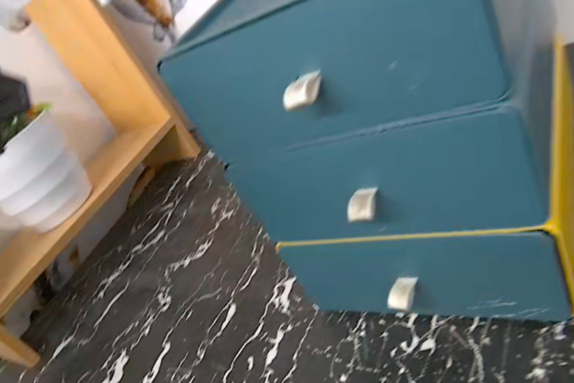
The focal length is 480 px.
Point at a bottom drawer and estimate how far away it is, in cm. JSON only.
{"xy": [479, 276], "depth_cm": 28.8}
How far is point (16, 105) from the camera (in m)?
0.25
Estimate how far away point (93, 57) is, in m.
0.75
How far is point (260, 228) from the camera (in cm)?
53.0
